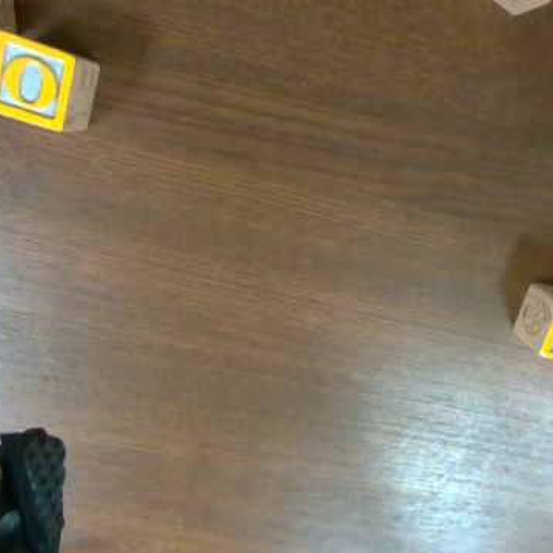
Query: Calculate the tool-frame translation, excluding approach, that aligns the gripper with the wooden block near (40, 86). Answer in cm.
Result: left: 10.5 cm, up: 5.4 cm
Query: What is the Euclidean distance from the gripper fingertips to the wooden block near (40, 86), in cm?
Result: around 18.0 cm
